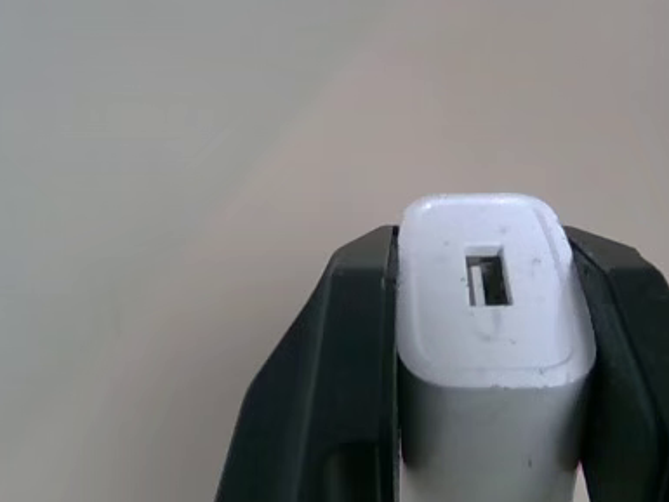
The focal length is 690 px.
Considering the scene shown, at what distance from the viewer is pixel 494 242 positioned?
86mm

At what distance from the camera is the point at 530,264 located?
0.269ft

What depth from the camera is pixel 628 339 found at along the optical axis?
0.216 feet

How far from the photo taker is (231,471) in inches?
2.51

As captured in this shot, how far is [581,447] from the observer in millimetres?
77

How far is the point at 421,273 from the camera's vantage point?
83 mm

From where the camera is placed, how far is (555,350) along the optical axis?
72 mm

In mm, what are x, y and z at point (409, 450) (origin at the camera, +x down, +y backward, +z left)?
(22, -79, -9)

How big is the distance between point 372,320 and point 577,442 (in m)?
0.03

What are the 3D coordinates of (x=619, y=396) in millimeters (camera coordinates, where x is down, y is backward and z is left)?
(14, -65, -28)

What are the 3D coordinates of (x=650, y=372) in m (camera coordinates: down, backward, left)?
(0.011, -0.062, -0.029)

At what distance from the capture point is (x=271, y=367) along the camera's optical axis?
0.07 m

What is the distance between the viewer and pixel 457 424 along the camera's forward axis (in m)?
0.07
